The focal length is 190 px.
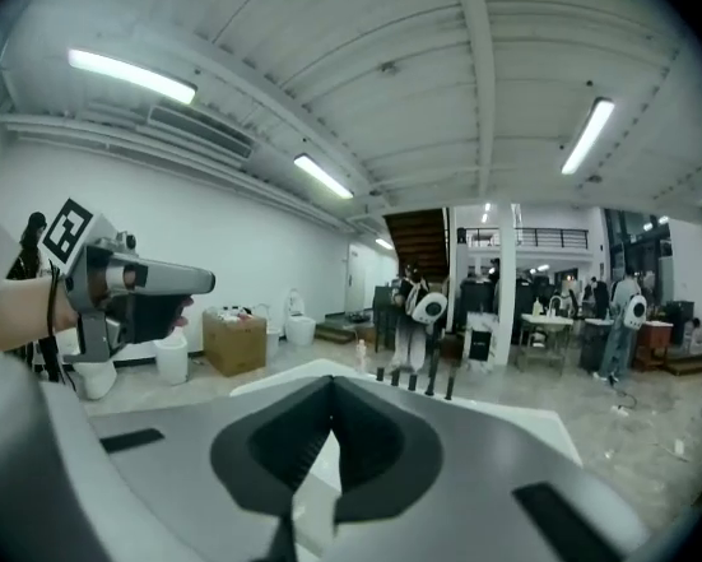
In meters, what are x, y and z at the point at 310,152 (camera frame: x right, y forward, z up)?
(-0.558, 2.406, 1.845)

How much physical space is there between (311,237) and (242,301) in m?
2.177

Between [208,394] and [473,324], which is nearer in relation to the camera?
[208,394]

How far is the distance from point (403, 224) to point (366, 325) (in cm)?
257.0

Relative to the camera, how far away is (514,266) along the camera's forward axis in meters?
2.703

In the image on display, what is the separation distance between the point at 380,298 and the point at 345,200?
7.405 feet

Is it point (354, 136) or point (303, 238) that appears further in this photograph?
point (303, 238)

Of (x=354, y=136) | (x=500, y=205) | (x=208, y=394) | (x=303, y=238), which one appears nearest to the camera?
(x=208, y=394)

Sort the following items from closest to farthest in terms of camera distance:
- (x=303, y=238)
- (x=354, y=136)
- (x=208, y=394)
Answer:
(x=208, y=394), (x=354, y=136), (x=303, y=238)

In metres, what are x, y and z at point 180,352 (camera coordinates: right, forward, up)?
(-1.793, 1.522, -0.763)

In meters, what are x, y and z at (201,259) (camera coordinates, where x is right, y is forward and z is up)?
(-2.147, 2.312, 0.319)

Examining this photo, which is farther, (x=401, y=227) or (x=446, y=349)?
(x=401, y=227)

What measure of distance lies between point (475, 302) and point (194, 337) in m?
4.678

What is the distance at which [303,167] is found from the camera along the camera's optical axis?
2.179 m

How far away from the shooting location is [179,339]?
5.440 feet

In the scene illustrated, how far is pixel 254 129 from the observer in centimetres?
183.7

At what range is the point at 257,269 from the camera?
3.161 metres

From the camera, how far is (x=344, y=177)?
10.157 ft

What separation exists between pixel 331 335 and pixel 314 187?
120.69 inches

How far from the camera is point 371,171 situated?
293.0cm

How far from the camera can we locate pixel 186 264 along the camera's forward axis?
2125 mm

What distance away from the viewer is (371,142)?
7.259 ft

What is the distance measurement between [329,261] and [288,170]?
8.568ft
